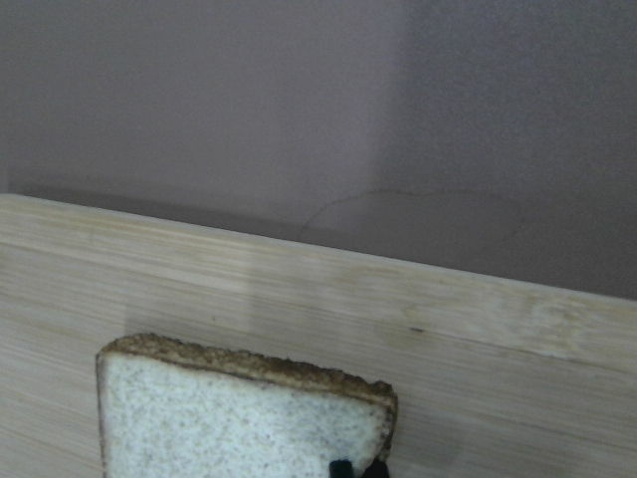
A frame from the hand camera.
Where along the depth axis is the spot at (369, 464), counting from the camera? (in inches)
5.6 inches

Range to the spot at (623, 369)? (in inches)
5.1 inches

I want to know how far the spot at (52, 445) is from the spot at (84, 59). (in inches)
6.5 inches

Tell me how far into the scene the spot at (52, 445) sits, measured from the camera. (in inches)
7.8 inches

What is the distance between the camera and the spot at (84, 59)? (in inches)
7.5 inches

